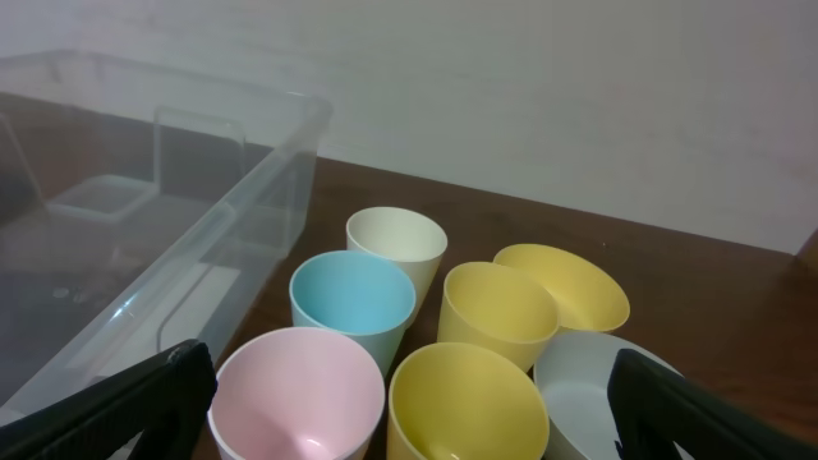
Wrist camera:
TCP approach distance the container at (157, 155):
14 inches
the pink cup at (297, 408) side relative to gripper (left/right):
left
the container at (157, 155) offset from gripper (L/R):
10 inches left
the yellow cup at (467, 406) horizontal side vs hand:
right
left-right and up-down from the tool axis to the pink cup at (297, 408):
2 inches left; 5 inches down
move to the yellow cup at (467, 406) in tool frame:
1 inch right; 5 inches down; 4 inches forward
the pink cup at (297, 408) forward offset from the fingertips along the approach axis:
4 inches
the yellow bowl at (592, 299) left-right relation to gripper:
right
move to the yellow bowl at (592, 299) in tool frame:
7 inches right; 6 inches down; 10 inches forward
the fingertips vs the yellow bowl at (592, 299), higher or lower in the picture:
lower
